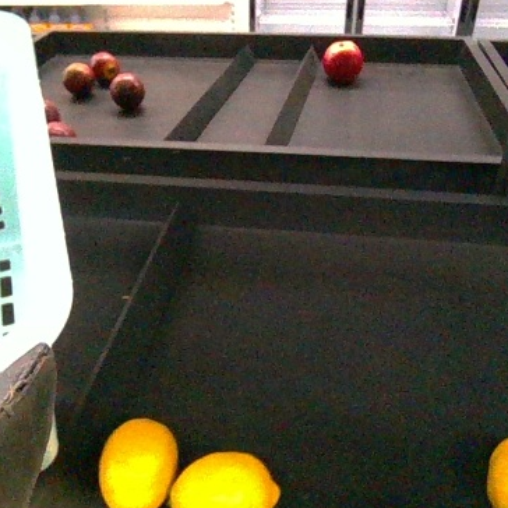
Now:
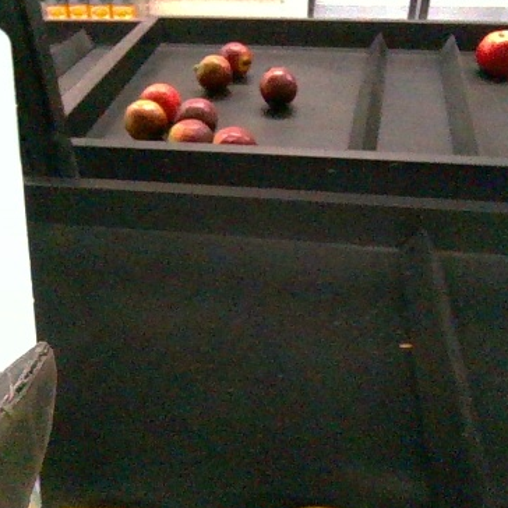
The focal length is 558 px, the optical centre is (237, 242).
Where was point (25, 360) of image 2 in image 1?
on the gripper
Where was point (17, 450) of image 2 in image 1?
on the gripper
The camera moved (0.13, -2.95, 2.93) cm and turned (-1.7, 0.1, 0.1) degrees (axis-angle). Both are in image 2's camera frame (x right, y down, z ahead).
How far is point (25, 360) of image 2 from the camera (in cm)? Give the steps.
Match in image 1: it moves with the camera, so can't triangulate
Depth ≈ 9.0 cm
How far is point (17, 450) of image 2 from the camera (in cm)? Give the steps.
Match in image 1: it moves with the camera, so can't triangulate
Depth ≈ 8.3 cm
